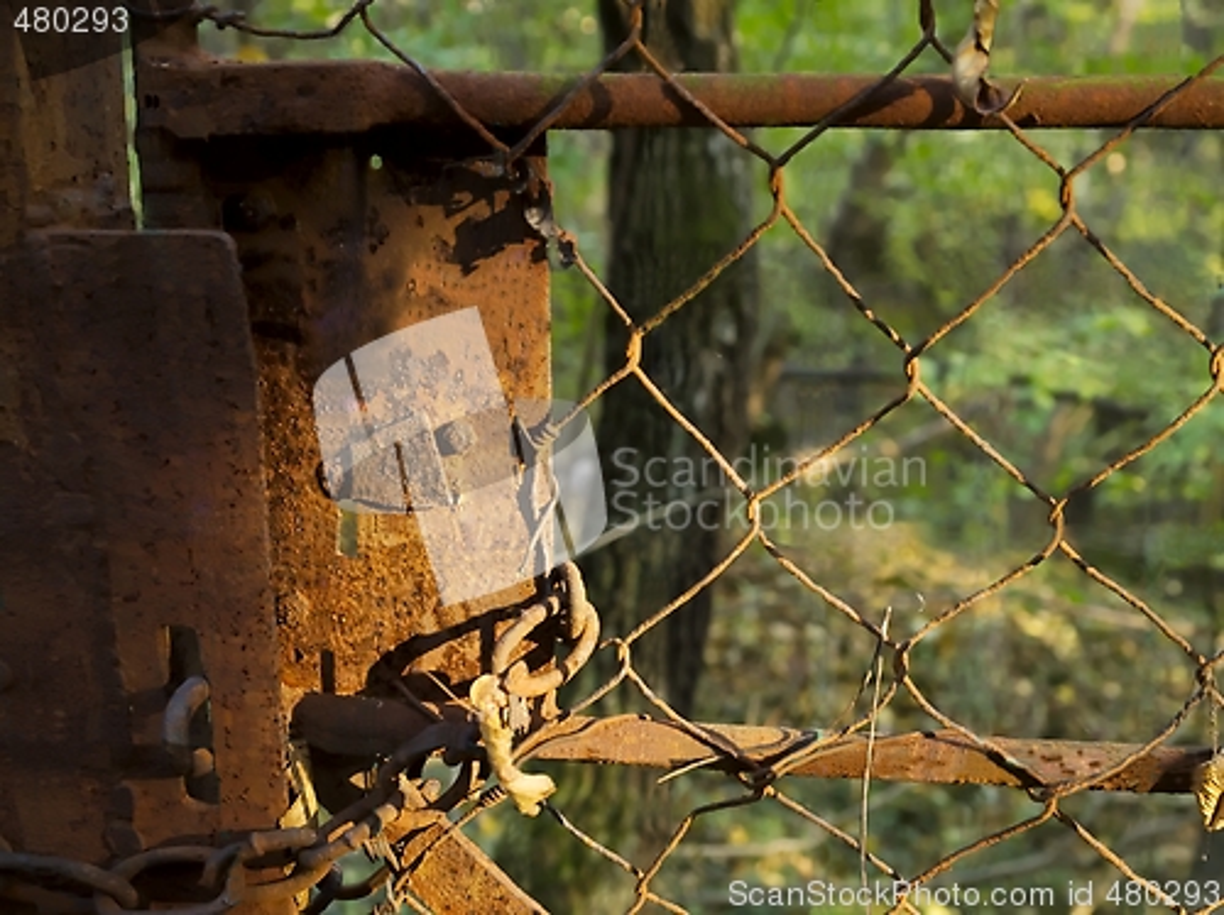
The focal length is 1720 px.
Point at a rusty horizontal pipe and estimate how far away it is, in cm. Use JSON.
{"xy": [884, 754], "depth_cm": 72.4}
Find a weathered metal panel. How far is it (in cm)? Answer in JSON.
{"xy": [341, 302], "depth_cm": 66.8}
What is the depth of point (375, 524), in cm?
69.1
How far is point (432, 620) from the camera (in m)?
0.699
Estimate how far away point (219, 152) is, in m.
0.655
